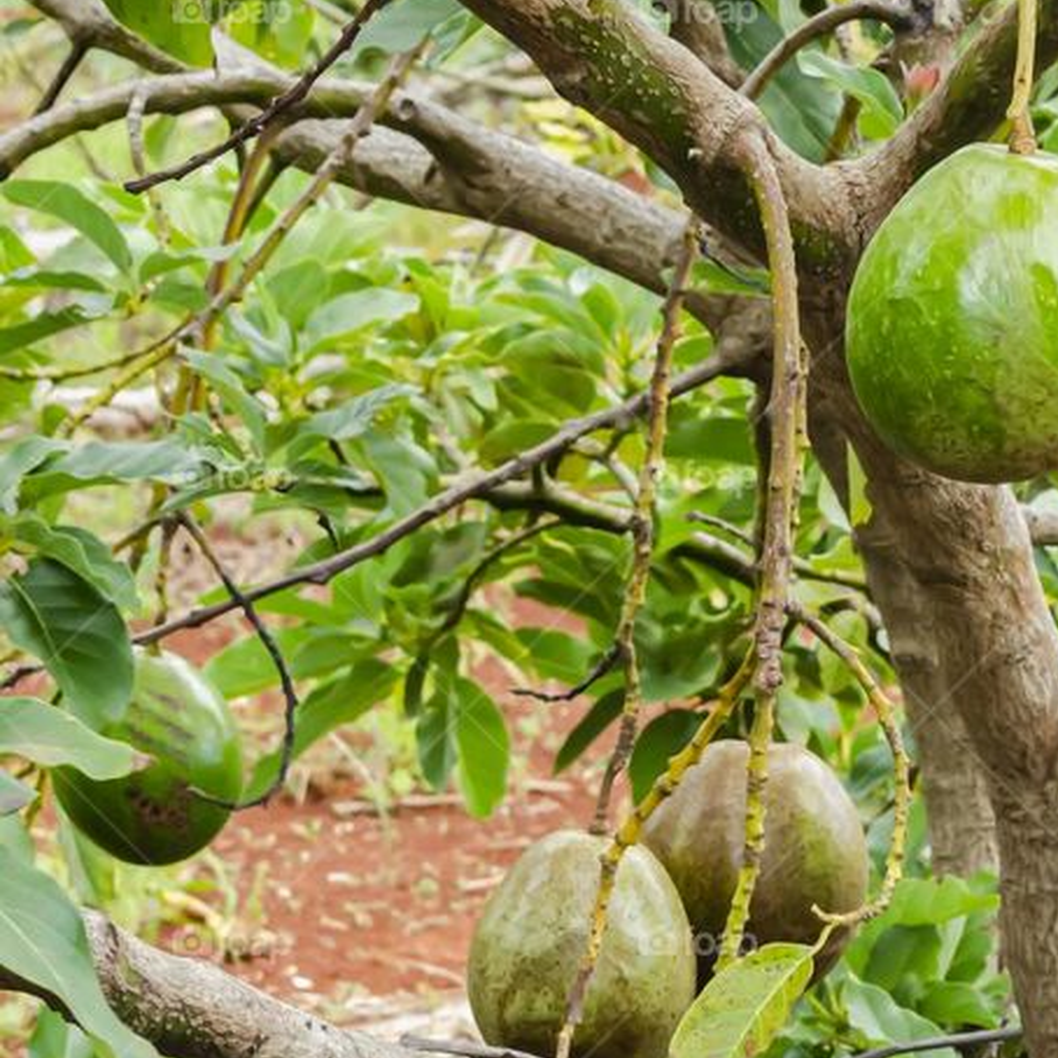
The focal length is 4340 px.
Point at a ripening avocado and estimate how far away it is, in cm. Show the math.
Pixel: (996, 318)
Edges: (963, 478), (1031, 154)
Apparent size = √((1031 - 963)² + (478 - 154)²) = 331 px
Actual size ≈ 11.8 cm
Distance = focal length · actual size / apparent size = 4340 · 11.8 / 331 = 154.7 cm
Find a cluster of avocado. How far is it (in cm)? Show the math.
Pixel: (660, 910)
Edges: (476, 1019), (849, 798)
Apparent size = √((849 - 476)² + (1019 - 798)²) = 434 px
Actual size ≈ 20.0 cm
Distance = focal length · actual size / apparent size = 4340 · 20.0 / 434 = 200.0 cm
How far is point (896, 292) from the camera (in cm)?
154.2
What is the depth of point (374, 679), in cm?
268.3
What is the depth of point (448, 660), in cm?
264.2
